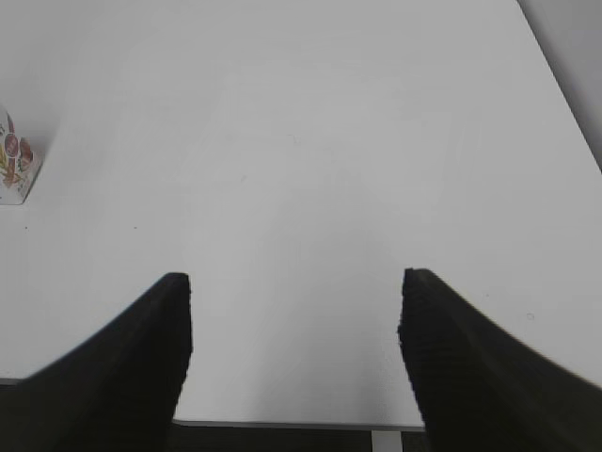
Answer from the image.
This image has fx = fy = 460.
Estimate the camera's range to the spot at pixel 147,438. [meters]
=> 0.090 m or so.
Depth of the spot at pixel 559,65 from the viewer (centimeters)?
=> Around 59.7 cm.
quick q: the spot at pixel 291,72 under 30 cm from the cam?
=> no
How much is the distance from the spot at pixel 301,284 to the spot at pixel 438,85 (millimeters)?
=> That's roughly 306 mm.
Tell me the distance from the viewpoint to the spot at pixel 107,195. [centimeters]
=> Estimated at 42.7 cm.
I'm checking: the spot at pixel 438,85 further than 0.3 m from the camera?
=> yes
